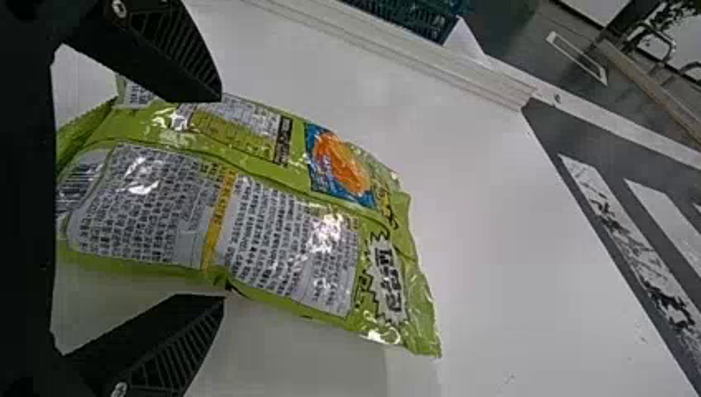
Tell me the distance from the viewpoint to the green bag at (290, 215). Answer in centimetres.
It's 19.3 centimetres away.

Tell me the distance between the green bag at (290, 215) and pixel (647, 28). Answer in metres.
I get 9.700 metres.

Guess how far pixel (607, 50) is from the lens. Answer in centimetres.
Approximately 684.7 centimetres.

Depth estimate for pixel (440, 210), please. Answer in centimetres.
It's 34.3 centimetres away.

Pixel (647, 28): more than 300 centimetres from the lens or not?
Yes

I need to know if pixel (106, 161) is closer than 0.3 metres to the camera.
Yes

